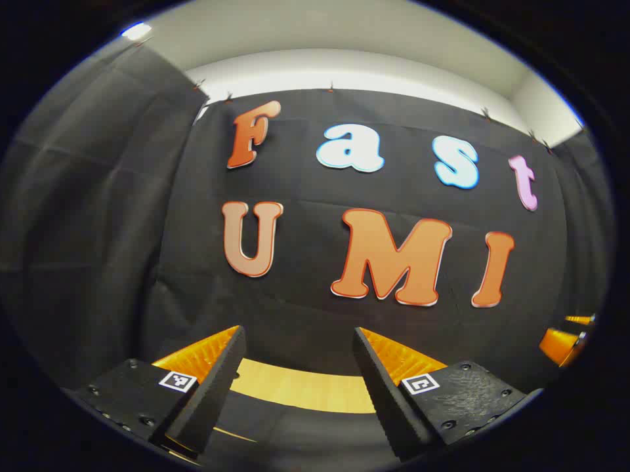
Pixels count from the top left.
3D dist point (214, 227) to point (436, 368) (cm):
95.2
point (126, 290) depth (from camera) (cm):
58.3
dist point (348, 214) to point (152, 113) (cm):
116.0
